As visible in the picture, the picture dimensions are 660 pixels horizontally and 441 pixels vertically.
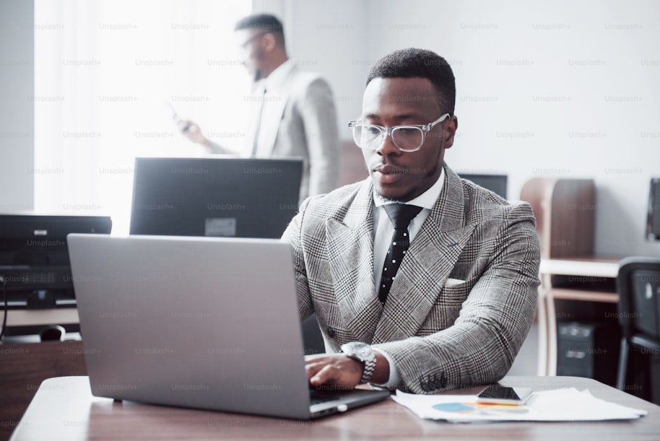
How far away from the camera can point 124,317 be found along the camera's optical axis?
1.13 metres

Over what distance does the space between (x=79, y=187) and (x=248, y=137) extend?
111 centimetres

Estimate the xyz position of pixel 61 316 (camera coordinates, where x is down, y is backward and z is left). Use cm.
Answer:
(28, -235, 79)

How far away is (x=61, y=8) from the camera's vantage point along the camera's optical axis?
4038 millimetres

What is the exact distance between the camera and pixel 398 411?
45.3 inches

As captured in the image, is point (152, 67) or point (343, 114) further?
point (343, 114)

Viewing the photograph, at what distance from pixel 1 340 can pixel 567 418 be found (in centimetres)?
188

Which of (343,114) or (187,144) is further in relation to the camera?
(343,114)

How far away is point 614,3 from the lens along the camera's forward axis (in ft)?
13.6

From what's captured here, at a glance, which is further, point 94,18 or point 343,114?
point 343,114

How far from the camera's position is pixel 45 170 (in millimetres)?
4003

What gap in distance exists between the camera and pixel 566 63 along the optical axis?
432 cm

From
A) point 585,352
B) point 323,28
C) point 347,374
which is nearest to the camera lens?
point 347,374

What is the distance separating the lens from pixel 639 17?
405cm

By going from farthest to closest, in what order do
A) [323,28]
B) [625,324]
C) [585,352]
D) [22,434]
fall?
[323,28] > [585,352] > [625,324] > [22,434]

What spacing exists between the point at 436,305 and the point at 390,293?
95 mm

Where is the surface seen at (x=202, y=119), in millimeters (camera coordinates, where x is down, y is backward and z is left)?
(-580, -4566, 732)

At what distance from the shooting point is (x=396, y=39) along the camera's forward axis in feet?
17.2

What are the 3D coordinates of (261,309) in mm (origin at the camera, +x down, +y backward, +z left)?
(116, -1028, 89)

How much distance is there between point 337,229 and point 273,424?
0.69 meters

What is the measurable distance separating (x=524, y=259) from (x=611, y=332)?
2.65 m

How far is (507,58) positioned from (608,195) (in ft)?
3.37

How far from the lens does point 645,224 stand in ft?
12.9
